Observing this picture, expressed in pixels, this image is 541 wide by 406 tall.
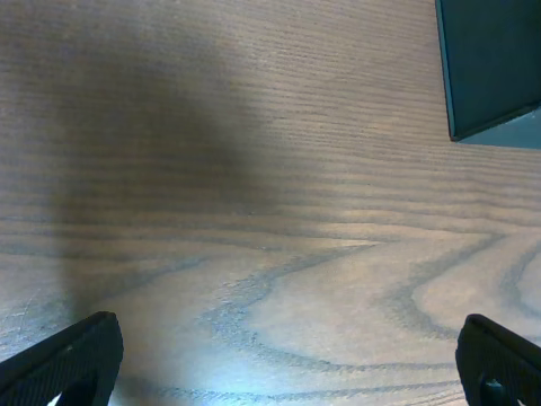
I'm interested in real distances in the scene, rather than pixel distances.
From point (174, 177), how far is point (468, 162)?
0.689 ft

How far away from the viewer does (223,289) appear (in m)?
0.20

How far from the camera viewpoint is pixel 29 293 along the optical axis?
0.568 ft

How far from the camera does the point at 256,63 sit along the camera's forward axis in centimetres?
22.4

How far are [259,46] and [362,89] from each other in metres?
0.07

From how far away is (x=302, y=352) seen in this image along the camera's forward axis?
20.7 cm

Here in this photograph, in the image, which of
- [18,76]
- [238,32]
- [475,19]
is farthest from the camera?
[475,19]

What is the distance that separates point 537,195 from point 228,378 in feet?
0.89

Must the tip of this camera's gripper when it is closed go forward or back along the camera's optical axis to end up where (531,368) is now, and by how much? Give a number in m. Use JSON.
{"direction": "back", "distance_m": 0.030}

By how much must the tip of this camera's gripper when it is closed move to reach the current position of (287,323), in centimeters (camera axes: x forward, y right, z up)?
(11.2, 0.7, -3.4)

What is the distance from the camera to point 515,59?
21.7 cm

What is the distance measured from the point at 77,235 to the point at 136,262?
1.22 inches

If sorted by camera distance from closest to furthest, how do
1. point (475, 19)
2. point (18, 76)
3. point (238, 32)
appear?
point (18, 76) → point (238, 32) → point (475, 19)

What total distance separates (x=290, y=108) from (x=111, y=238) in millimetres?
126

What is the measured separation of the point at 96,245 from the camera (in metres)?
0.18

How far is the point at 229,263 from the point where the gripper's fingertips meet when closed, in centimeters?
11.0

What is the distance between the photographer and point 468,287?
0.817ft

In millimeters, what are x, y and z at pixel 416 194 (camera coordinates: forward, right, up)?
(247, 100, 6)

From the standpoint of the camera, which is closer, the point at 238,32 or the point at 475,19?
the point at 238,32

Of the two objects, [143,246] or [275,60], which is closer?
[143,246]

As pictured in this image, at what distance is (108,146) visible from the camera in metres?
0.19

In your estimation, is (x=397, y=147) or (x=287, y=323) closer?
(x=287, y=323)

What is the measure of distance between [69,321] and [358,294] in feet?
0.51

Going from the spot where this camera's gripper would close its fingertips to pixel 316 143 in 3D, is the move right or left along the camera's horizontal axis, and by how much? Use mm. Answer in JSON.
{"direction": "right", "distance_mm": 25}

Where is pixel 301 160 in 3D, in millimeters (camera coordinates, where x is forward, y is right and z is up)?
(224, 19, 26)

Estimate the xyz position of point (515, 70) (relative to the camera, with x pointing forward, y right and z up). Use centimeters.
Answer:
(21.7, 15.1, 8.2)

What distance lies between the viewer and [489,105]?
0.770 feet
